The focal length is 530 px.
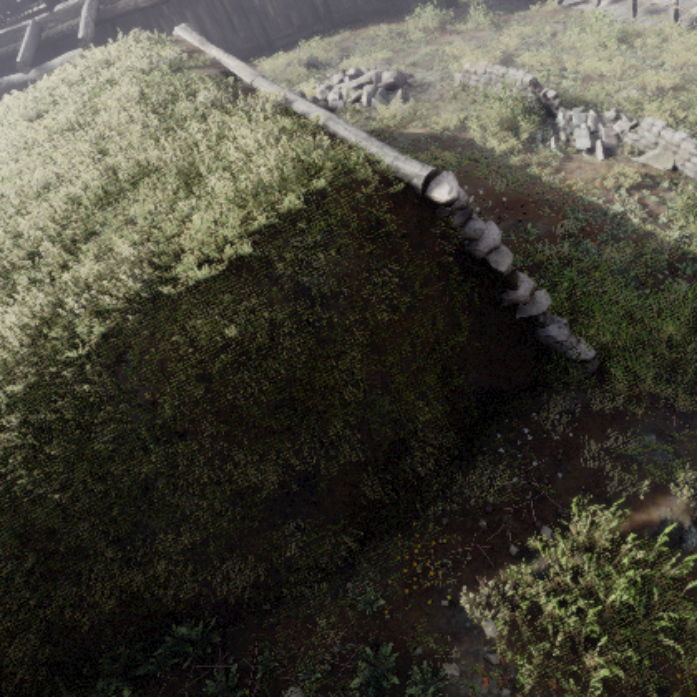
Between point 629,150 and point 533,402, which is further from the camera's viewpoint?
point 629,150

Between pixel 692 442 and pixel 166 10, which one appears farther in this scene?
pixel 166 10

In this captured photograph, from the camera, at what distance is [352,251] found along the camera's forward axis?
4867 mm

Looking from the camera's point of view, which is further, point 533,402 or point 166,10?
point 166,10

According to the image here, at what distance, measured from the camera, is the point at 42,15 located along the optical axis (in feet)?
61.9

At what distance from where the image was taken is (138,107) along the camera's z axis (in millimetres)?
6518

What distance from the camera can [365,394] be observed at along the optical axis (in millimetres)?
5206

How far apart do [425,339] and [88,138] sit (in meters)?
4.50

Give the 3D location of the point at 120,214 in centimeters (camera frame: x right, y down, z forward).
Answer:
(-220, -134, 547)

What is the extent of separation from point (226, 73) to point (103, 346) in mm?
5041

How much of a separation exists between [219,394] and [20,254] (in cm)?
248

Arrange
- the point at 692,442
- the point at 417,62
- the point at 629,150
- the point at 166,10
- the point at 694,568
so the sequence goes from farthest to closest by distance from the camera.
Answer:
the point at 166,10
the point at 417,62
the point at 629,150
the point at 692,442
the point at 694,568

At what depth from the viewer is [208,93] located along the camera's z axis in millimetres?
6632

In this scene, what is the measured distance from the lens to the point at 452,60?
14.1m

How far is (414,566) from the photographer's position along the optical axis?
514 centimetres

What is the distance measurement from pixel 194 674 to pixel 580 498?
3.86m

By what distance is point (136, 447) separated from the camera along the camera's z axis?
15.8ft

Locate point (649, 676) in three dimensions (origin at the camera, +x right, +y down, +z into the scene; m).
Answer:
(2.39, 2.57, 4.14)

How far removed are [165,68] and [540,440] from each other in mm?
7223

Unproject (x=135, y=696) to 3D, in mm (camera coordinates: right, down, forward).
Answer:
(-1694, 2820, 4895)

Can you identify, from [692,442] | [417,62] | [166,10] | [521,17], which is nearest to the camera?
[692,442]

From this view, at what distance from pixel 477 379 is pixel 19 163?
5.77 m

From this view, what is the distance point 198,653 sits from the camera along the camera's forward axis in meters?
4.87
